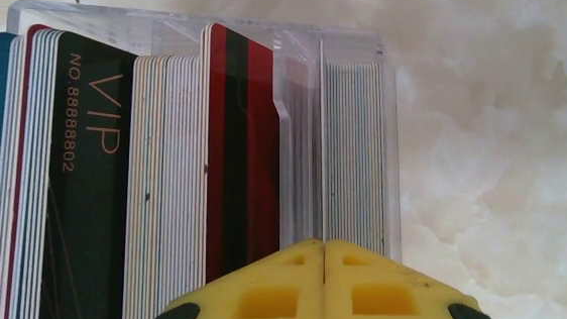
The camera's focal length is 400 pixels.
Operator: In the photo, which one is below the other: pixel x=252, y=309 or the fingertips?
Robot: pixel x=252, y=309
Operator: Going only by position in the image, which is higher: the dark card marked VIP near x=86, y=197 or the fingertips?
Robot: the dark card marked VIP near x=86, y=197
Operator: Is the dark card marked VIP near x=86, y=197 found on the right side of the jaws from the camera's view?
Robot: no
